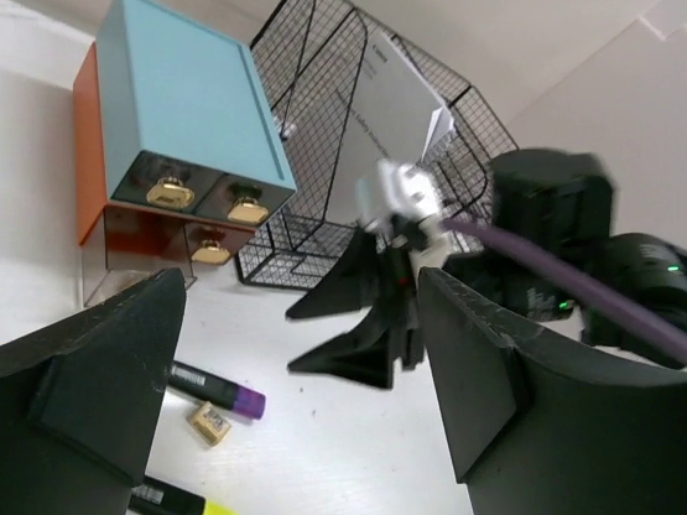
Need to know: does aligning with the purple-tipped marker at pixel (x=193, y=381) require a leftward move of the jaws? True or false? True
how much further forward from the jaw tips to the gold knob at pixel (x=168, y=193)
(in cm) 19.8
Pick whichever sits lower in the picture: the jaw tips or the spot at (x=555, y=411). The spot at (x=555, y=411)
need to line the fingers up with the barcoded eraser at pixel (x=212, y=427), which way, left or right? left
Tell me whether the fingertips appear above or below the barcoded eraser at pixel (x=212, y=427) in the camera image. Above
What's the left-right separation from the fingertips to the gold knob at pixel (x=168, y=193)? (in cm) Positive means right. -11.9
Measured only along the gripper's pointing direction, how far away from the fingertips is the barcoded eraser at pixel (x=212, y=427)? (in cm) 4.7
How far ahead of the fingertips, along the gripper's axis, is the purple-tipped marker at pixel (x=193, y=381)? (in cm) 8.4
